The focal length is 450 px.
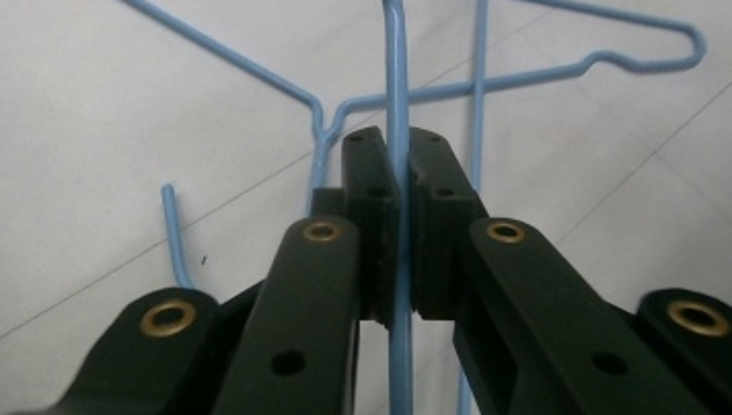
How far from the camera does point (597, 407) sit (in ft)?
0.156

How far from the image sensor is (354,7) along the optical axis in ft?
0.742

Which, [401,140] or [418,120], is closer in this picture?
[401,140]

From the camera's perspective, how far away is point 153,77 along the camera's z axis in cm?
18.9

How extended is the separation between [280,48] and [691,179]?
0.203 metres

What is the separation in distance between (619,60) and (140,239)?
247 mm

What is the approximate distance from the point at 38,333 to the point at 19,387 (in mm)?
16

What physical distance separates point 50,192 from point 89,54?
6.7 centimetres

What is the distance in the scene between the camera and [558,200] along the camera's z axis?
0.194 m

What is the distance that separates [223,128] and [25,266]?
85 millimetres

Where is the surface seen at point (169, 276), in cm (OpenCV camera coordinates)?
(-6.9, 2.4, 15.5)

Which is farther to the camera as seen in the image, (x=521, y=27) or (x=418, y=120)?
(x=521, y=27)

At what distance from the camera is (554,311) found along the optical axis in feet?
0.201

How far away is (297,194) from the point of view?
0.176 meters

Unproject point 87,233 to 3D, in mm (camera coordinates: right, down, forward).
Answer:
(-99, 9, 157)

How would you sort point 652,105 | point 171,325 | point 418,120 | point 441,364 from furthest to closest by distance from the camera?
1. point 652,105
2. point 418,120
3. point 441,364
4. point 171,325

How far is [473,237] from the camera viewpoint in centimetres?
7.8

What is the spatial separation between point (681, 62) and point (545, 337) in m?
0.257

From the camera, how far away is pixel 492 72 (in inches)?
8.71

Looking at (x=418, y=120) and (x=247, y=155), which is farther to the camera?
(x=418, y=120)

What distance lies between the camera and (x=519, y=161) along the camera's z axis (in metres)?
0.200

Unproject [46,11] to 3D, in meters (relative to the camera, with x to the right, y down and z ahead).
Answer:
(-0.143, -0.088, 0.195)

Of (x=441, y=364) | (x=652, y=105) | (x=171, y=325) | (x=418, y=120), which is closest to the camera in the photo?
(x=171, y=325)
